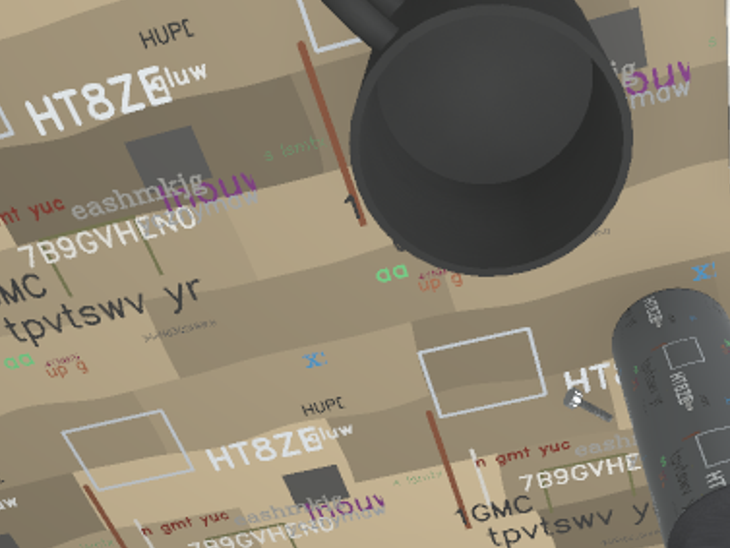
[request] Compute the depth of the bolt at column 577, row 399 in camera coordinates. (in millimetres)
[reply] 406 millimetres
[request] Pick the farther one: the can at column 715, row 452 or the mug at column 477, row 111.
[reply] The mug
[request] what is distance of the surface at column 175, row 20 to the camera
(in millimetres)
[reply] 352 millimetres
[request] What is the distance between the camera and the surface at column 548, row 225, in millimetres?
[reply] 315 millimetres
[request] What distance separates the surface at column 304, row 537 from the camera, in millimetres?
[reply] 471 millimetres
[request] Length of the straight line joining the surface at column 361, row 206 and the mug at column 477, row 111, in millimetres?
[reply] 63 millimetres
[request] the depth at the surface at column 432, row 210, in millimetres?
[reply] 334 millimetres
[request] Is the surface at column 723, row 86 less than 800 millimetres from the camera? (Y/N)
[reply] Y
